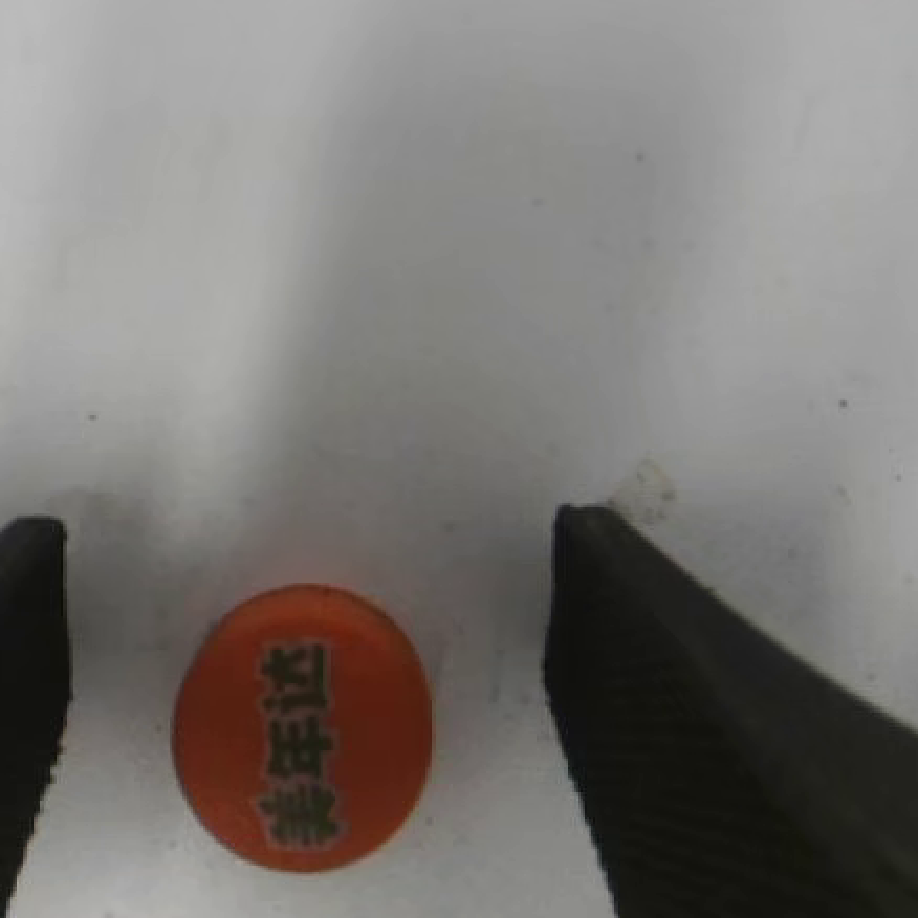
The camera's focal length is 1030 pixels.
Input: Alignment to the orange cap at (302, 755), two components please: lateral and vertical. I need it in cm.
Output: 0 centimetres left and 1 centimetre down
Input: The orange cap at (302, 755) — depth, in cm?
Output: 11 centimetres
